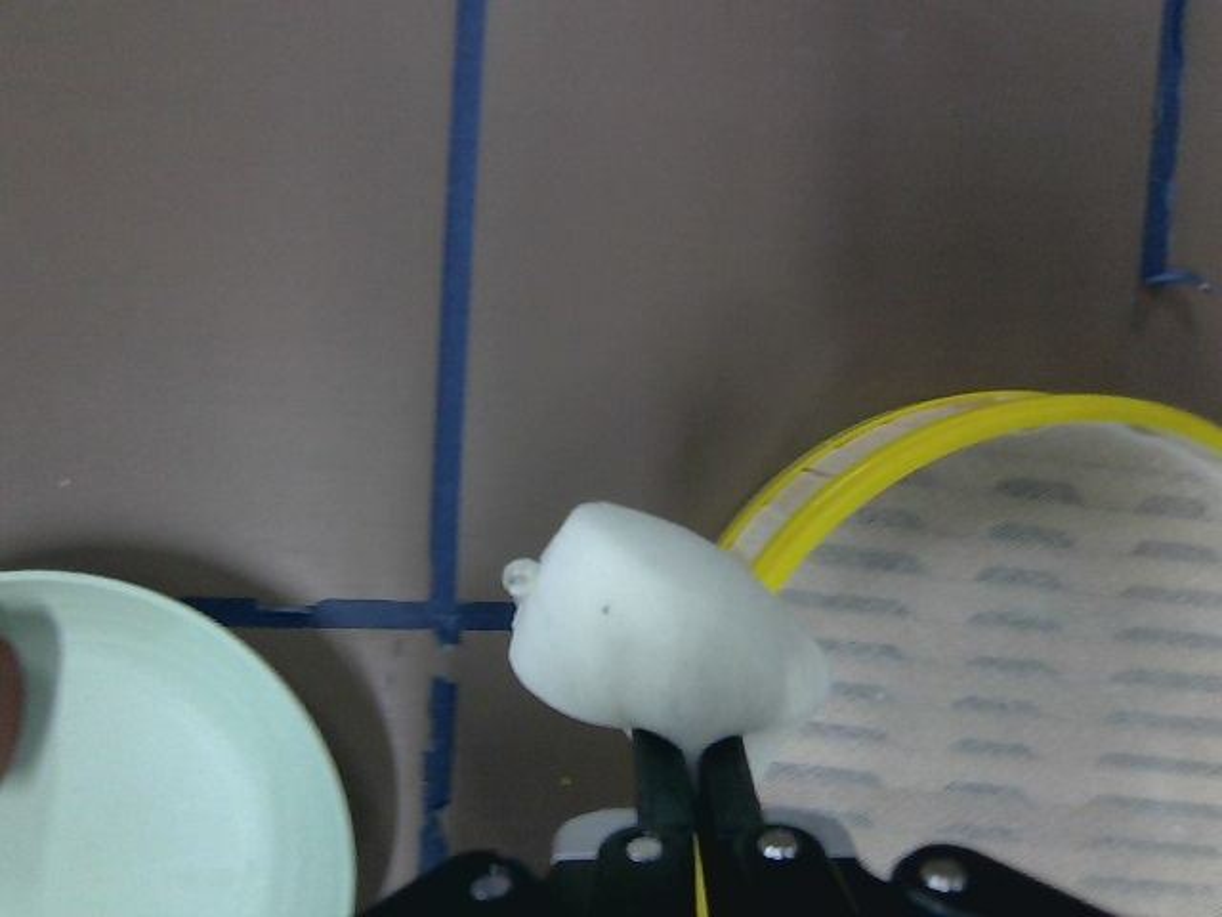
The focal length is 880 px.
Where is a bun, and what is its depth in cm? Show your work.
Pixel: (659, 640)
Opposite edges: (630, 731), (700, 537)
Apparent size = sqrt((700 - 630)^2 + (731 - 537)^2) = 206 px
Actual size: about 4.3 cm
Distance = focal length * actual size / apparent size = 880 * 4.3 / 206 = 18.4 cm
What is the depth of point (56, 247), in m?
0.297
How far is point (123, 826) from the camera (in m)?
0.302
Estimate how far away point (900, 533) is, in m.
0.284
